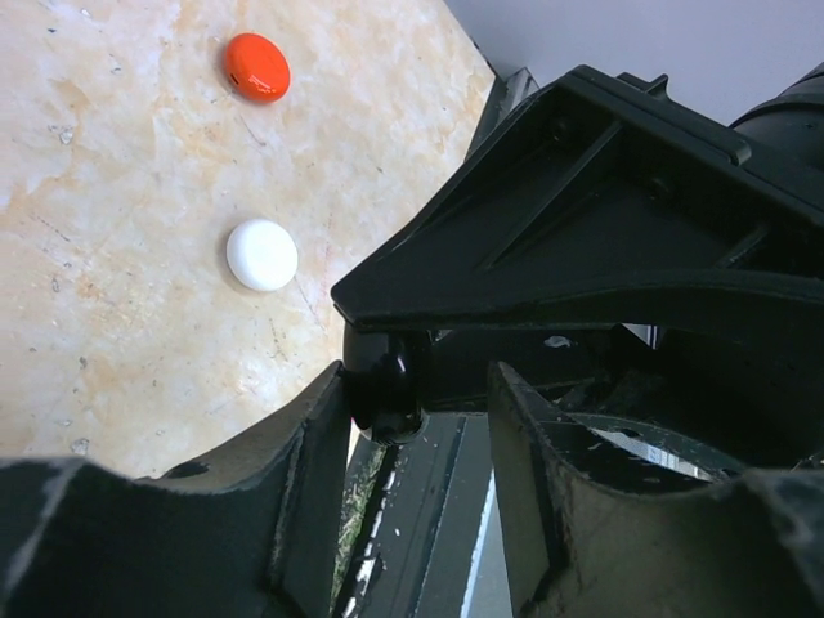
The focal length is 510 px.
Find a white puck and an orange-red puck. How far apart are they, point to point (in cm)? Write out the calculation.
White puck: pixel (262, 251), depth ≈ 33.2 cm
Orange-red puck: pixel (255, 67), depth ≈ 35.8 cm
Difference across the image ≈ 13.6 cm
Depth difference = 35.8 − 33.2 = 2.6 cm
Straight-line distance = √(difference across the image² + depth difference²) = √(13.6² + 2.6²) = 13.8 cm
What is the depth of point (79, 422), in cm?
25.8
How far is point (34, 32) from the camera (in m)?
0.277
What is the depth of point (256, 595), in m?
0.069
